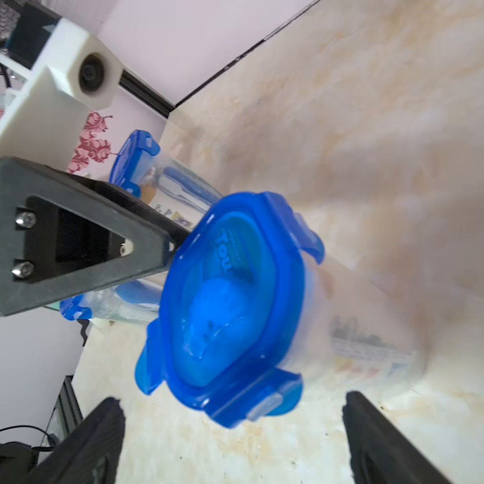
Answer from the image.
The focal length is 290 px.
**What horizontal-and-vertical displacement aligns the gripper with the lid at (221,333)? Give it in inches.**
left by 0.2, up by 0.4

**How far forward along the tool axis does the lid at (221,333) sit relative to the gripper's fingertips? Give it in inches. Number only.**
1.0

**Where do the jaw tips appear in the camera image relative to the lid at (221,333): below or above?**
below

